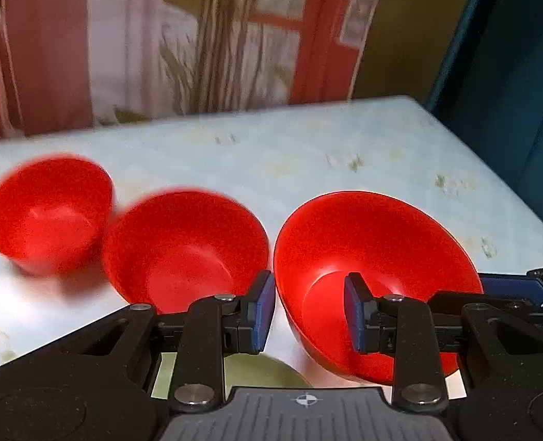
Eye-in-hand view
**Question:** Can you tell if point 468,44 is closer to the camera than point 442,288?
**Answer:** Nope.

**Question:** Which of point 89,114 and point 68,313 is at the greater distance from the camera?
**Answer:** Point 89,114.

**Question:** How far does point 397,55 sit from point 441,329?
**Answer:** 59.6cm.

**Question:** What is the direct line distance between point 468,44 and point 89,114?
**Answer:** 65.7cm.

